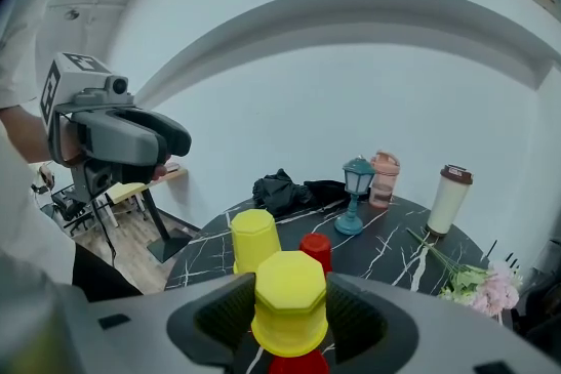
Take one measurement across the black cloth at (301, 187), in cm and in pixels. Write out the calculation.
Actual span: about 29.8 cm
Edges: (253, 198), (334, 181)
Span in the image = sqrt((334 - 253)^2 + (198 - 181)^2) = 83 px
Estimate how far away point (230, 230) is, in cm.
40.5
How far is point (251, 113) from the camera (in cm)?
72.3
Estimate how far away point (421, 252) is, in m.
0.291
